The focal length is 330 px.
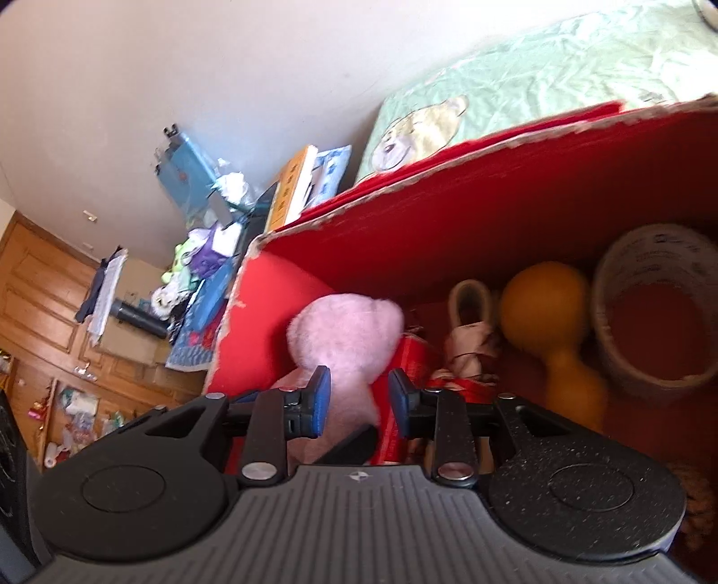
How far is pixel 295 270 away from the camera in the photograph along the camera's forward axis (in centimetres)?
25.9

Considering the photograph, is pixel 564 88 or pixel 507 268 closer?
pixel 507 268

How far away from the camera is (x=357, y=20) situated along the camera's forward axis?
39.5 centimetres

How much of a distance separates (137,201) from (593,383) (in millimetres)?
1343

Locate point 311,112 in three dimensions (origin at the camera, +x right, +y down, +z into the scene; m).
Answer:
(-0.098, -0.354, 0.591)

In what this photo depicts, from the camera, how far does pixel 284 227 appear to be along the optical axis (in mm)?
212

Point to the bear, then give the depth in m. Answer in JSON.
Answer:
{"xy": [345, 332], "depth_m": 0.183}

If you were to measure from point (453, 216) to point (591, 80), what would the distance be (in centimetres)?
28.1

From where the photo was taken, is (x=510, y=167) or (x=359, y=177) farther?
(x=359, y=177)

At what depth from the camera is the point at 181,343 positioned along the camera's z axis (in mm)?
726

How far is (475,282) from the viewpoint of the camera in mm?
198

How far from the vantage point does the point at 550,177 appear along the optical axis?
120 mm

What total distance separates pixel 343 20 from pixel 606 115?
0.492 metres

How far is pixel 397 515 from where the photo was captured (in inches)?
1.78

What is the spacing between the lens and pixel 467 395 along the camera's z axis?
0.170 metres

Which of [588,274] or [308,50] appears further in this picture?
[308,50]

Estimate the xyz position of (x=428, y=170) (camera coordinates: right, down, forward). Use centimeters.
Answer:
(3.0, -5.3, 13.9)

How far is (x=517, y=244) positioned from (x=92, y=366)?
102.11 inches
